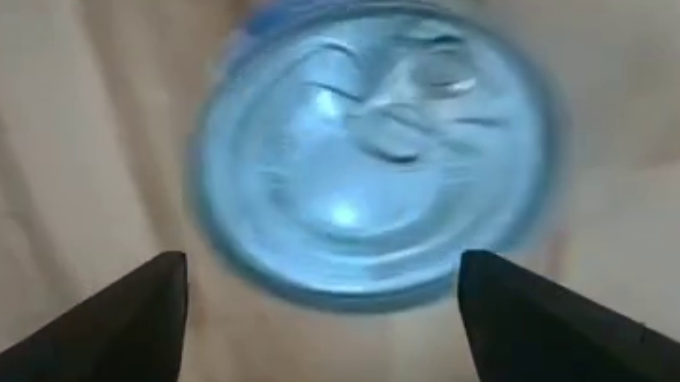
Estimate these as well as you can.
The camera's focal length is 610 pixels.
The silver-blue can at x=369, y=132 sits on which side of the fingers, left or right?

Right.

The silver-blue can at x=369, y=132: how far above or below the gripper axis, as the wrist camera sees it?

Up: 0.013 m.

